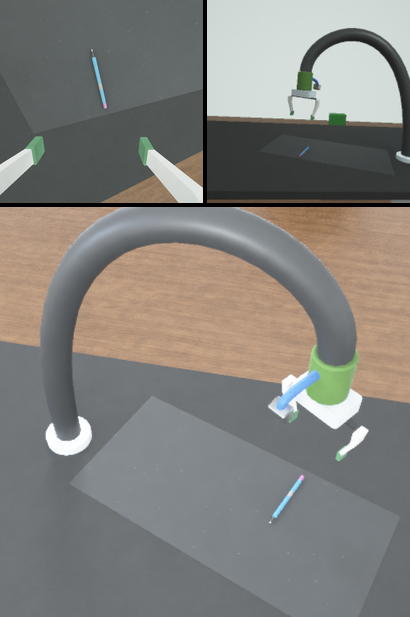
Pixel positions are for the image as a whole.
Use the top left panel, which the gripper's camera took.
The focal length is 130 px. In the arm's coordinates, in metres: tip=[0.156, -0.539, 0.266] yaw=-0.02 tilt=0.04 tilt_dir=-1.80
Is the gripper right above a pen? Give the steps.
Pen: at (99, 80)
Where the gripper would land: (97, 96)
Error right in the image ~ 0.003 m
Error up in the image ~ 0.038 m
Image right, in the arm's axes = (cos(yaw), sin(yaw)) = (cos(-0.02), sin(-0.02)) = (1.000, -0.020)
Image up, in the arm's axes = (-sin(yaw), cos(yaw)) = (0.020, 1.000)
Move = error right * image right + error up * image up = 0.003 * (1.000, -0.020) + 0.038 * (0.020, 1.000) = (0.004, 0.038) m
New position = tip + move = (0.156, -0.539) + (0.004, 0.038) = (0.160, -0.501) m
Length of the move = sqrt(0.004**2 + 0.038**2) = 0.038 m
Lined up (within 0.02 m)? 0.038 >= 0.02, so no
